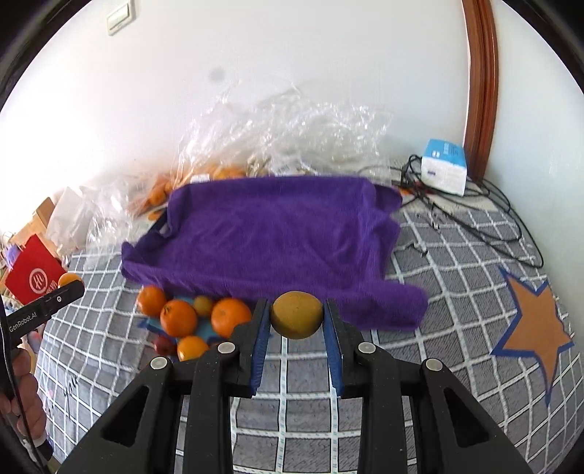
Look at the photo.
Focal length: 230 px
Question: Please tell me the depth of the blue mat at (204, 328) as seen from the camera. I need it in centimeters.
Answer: 21.7cm

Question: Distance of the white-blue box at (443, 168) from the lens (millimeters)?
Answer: 312mm

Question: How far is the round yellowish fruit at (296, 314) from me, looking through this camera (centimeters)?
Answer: 10.9cm

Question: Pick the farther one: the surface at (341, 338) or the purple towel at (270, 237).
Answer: the purple towel at (270, 237)

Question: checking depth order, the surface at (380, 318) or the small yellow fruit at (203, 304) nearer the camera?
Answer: the surface at (380, 318)

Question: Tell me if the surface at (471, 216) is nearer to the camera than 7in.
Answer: nope

